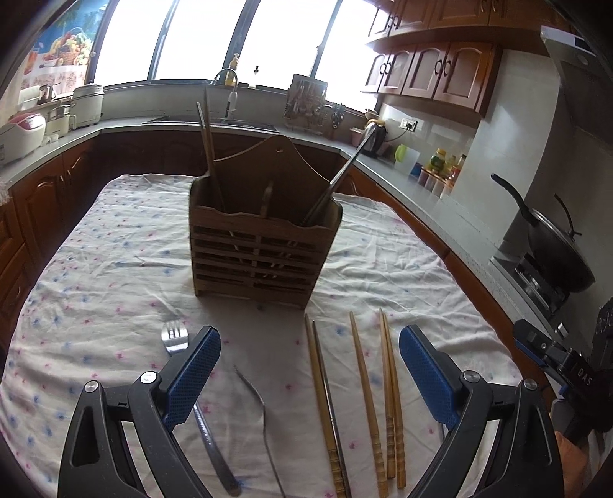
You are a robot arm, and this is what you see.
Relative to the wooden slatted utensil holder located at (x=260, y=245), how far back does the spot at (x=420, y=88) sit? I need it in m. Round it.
0.76 m
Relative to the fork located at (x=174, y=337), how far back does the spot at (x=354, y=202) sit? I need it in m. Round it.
0.49 m
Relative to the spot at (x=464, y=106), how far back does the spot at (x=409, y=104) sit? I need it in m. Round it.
0.53 m
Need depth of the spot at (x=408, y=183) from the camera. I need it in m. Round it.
1.09 m
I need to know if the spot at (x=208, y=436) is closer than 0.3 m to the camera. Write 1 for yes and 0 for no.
1
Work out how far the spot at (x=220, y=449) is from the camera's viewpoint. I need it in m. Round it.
0.16 m
